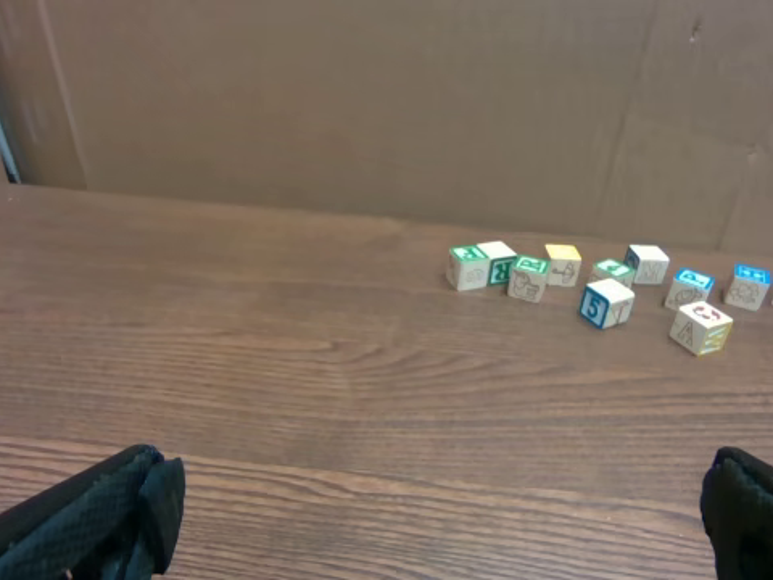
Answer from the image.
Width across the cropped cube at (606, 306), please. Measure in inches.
My estimate is 1.7 in.
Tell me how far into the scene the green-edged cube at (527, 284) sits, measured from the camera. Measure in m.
About 0.472 m.
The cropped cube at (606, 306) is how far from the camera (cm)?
The cropped cube at (606, 306) sits about 43.7 cm away.
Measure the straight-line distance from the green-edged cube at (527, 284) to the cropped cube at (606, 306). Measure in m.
About 0.071 m, straight-line.
